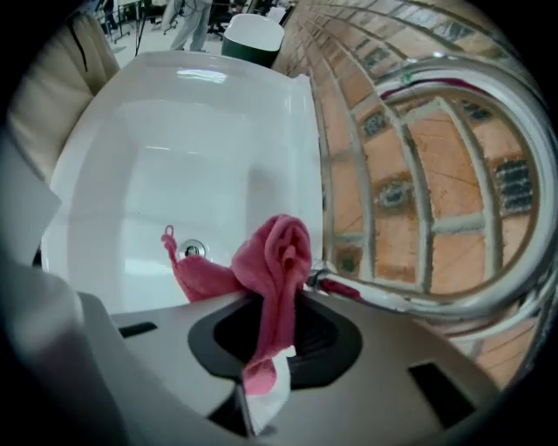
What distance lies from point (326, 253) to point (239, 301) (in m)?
0.157

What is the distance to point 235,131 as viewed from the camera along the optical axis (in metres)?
0.223

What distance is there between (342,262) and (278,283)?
0.114 meters

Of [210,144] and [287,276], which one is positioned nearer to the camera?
[287,276]

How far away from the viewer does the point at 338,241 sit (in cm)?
17.8

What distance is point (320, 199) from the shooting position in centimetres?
21.7

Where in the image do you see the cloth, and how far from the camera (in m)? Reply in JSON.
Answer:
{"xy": [276, 262], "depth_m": 0.101}

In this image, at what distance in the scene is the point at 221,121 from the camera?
21.5cm

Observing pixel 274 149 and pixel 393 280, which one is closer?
pixel 393 280

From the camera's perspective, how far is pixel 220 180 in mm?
207

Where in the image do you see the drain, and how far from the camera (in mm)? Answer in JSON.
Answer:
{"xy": [193, 250], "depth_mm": 186}

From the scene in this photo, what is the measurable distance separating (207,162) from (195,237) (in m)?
0.130

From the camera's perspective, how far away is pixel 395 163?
0.355ft

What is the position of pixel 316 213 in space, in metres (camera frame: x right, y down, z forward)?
(0.064, -0.013, 0.215)

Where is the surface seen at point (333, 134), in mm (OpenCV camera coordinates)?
(97, -153, 197)

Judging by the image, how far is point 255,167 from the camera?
8.83 inches

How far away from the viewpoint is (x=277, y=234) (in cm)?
10.7

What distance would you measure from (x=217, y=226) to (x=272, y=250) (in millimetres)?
136

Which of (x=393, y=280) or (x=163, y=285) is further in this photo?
(x=163, y=285)
